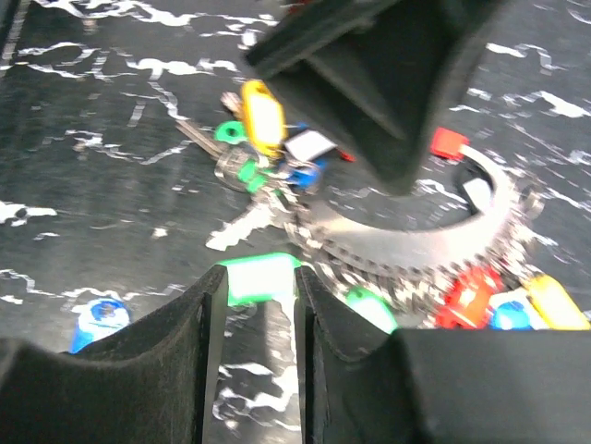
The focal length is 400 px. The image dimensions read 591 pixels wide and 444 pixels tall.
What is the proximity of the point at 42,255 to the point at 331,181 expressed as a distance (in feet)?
0.500

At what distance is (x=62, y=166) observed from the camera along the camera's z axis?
19.9 centimetres

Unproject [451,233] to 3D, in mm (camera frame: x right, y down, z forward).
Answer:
(87, 6, 226)

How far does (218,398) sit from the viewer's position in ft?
0.608

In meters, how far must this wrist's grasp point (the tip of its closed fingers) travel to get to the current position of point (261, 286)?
0.055

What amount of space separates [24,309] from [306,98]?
15.8cm

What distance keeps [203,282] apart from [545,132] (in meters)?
0.255

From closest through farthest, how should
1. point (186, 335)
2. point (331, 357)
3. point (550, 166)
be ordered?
point (331, 357) < point (186, 335) < point (550, 166)

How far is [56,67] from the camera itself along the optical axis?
0.212 meters

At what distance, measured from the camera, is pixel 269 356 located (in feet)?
0.640

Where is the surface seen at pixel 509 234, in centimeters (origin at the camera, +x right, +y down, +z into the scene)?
(12.3, 0.7, 23.5)

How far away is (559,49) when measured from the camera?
0.293 m

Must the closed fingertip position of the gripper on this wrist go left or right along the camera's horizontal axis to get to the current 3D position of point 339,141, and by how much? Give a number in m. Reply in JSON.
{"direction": "right", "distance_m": 0.030}

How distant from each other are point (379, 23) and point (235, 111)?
12.5 cm

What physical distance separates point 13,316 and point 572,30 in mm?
400

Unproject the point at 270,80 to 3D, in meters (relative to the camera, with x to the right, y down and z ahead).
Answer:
(-0.008, -0.046, 0.131)

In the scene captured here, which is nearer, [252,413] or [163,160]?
[252,413]

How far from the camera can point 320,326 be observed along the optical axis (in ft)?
0.284

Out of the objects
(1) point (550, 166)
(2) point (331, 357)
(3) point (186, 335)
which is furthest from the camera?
(1) point (550, 166)

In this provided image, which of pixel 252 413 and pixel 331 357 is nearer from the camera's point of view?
pixel 331 357

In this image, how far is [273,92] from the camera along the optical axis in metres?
0.136

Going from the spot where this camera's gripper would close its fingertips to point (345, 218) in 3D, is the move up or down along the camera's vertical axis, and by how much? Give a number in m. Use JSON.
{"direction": "up", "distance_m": 0.021}

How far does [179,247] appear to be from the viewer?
0.657 feet

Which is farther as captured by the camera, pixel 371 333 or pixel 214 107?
pixel 214 107

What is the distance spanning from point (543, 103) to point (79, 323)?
1.021 feet

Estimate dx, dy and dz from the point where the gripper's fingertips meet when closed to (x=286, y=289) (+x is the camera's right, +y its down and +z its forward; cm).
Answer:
(0.9, 1.5, 5.7)

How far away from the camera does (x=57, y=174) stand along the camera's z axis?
197mm
